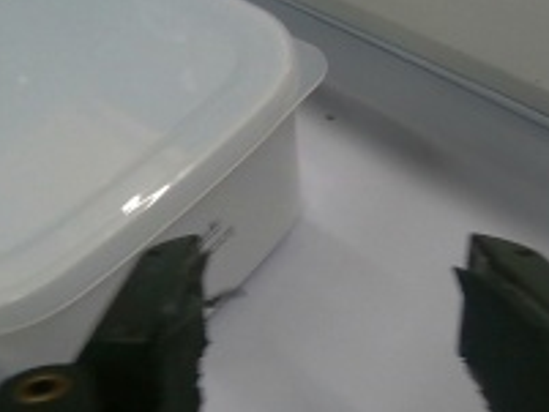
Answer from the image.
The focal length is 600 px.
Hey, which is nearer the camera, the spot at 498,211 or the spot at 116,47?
The spot at 116,47
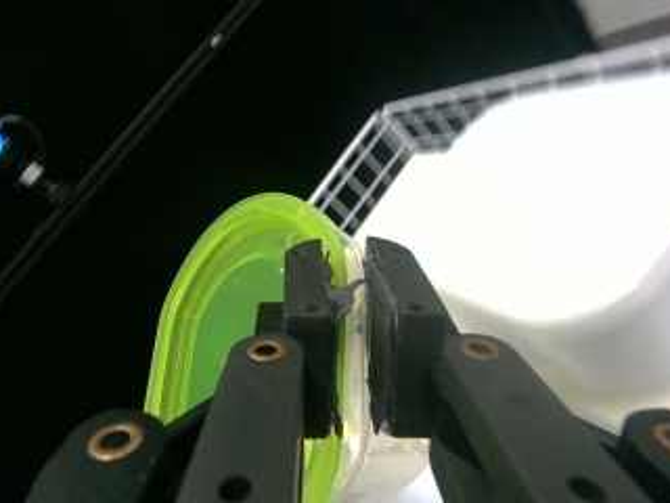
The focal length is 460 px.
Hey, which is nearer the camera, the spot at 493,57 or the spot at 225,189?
The spot at 225,189
